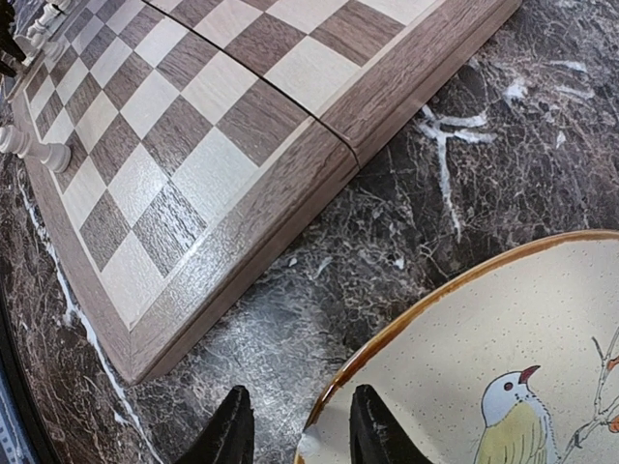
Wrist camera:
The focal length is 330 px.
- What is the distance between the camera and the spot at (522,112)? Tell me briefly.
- Approximately 4.8 in.
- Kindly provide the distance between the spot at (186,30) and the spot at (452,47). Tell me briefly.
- roughly 5.2 in
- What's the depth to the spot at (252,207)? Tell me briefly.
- Looks like 4.8 in.
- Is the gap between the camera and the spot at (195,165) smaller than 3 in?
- no
